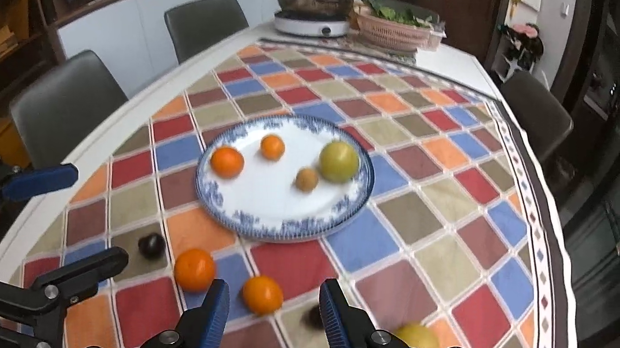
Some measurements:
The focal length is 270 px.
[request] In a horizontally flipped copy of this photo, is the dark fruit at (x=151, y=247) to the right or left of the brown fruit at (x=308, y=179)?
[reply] right
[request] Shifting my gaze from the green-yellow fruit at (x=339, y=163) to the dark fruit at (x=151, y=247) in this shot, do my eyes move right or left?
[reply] left
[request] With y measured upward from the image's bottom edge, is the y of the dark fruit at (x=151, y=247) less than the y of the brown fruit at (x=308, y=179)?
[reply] yes
